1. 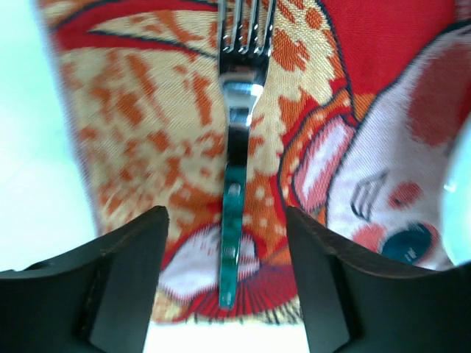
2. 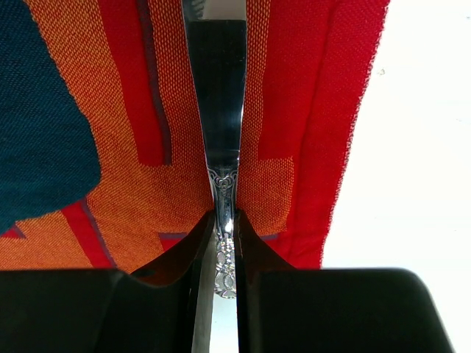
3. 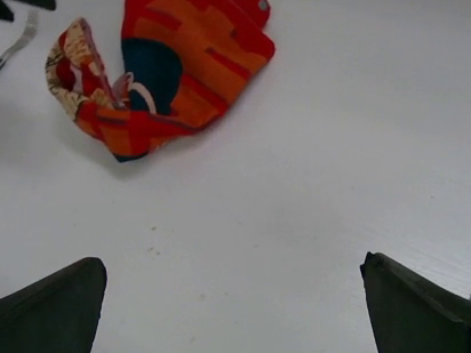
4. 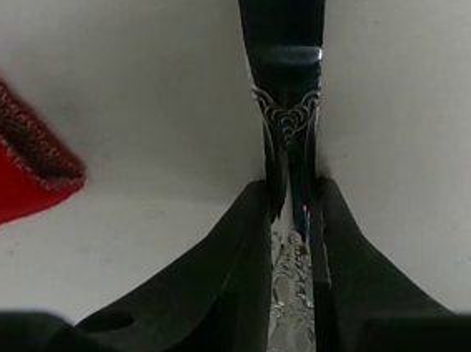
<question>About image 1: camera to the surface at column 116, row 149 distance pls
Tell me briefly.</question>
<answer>14.8 centimeters from the camera.</answer>
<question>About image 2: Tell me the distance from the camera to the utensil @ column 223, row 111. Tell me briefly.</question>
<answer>Maybe 10.9 centimeters.</answer>
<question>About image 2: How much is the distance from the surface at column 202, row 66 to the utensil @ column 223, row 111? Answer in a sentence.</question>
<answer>The distance is about 1.8 centimeters.</answer>
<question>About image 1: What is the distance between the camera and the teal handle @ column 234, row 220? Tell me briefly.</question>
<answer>Looks like 16.9 centimeters.</answer>
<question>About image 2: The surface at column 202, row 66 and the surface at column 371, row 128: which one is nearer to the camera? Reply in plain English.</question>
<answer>The surface at column 202, row 66, by the look of it.</answer>
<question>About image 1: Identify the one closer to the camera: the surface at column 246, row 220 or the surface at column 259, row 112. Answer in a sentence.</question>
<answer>The surface at column 259, row 112 is nearer the lens.</answer>
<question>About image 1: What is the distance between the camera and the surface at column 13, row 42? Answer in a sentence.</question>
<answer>That's 13.1 centimeters.</answer>
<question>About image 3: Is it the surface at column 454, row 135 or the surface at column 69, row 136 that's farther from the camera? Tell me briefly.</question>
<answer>The surface at column 69, row 136, by depth.</answer>
